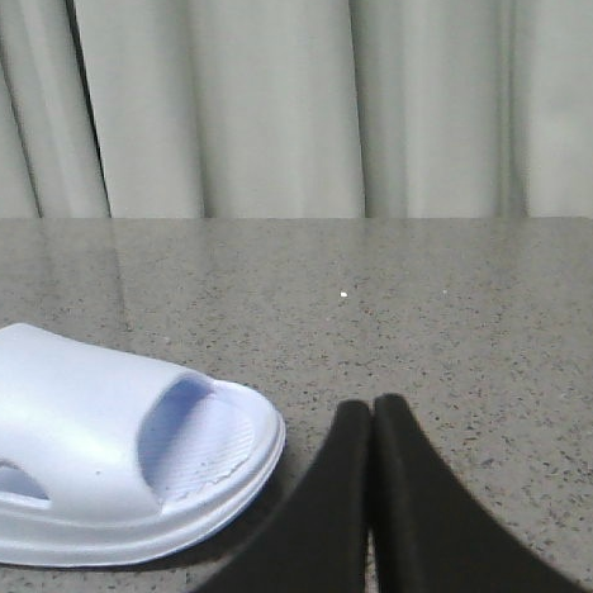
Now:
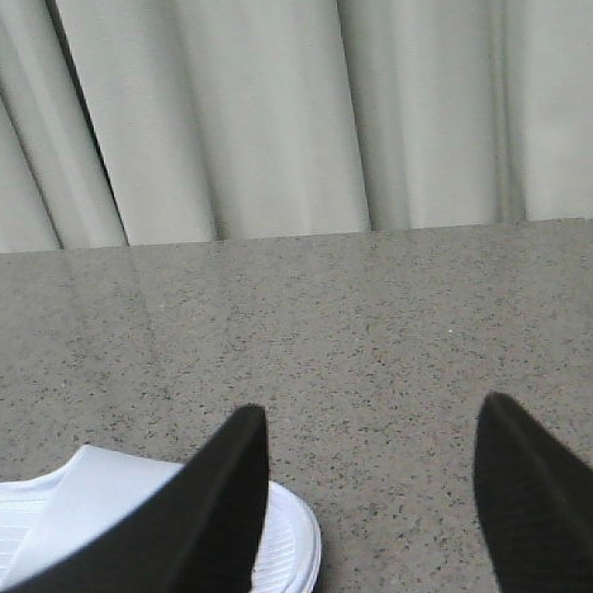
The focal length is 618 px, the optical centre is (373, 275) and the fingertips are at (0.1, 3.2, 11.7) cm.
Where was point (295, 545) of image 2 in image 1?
[254, 432]
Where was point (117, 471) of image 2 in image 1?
[52, 346]
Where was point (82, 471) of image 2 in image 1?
[7, 347]
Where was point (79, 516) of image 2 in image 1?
out of view
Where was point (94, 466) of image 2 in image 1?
[25, 344]
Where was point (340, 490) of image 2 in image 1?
[312, 411]
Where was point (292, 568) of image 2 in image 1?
[249, 449]
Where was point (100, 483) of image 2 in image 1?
[31, 358]
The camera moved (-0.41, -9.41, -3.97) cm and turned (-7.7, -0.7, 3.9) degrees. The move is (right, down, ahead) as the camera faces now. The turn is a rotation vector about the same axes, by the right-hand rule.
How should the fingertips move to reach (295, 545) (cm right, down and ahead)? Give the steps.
In image 1: (254, 432)
Lens distortion: small
With the camera's turn undone = (254, 432) rotated by (7.7, 0.7, -3.9) degrees = (273, 353)
Disparity in y = 353 - 545 = -192 px
Pixels from centre = 353 - 275 = 78 px
Depth = (focal length · move down - pixels from centre · move ahead) / disparity = (618 · (-9.41) - 78 · (-3.97)) / (-192) = (-5815.38 - (-309.66)) / (-192) = -5505.72 / (-192) = 28.7 cm
Right of the camera = (x - centre x) · depth / focal length = (295 - 373) · 28.7 / 618 = -3.6 cm
Down from the camera = (y - centre y) · depth / focal length = (545 - 275) · 28.7 / 618 = 12.5 cm
From the fingertips = (right, down, depth) - fingertips = (-3.6, 12.5, 28.7) - (0.1, 3.2, 11.7) = (-3.7, 9.3, 17.0) cm
If I closed now, would that point be between the fingertips? no
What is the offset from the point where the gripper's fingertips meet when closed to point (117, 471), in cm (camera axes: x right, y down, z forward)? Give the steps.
In image 1: (52, 346)
Lens distortion: small
With the camera's turn undone = (52, 346) rotated by (7.7, 0.7, -3.9) degrees = (67, 284)
Disparity in y = 284 - 471 = -187 px
Pixels from centre = 284 - 275 = 9 px
Depth = (focal length · move down - pixels from centre · move ahead) / disparity = (618 · (-9.41) - 9 · (-3.97)) / (-187) = (-5815.38 - (-35.73)) / (-187) = -5779.65 / (-187) = 30.9 cm
Right of the camera = (x - centre x) · depth / focal length = (117 - 373) · 30.9 / 618 = -12.8 cm
Down from the camera = (y - centre y) · depth / focal length = (471 - 275) · 30.9 / 618 = 9.8 cm
From the fingertips = (right, down, depth) - fingertips = (-12.8, 9.8, 30.9) - (0.1, 3.2, 11.7) = (-12.9, 6.6, 19.2) cm
If I closed now, would that point be between the fingertips? no
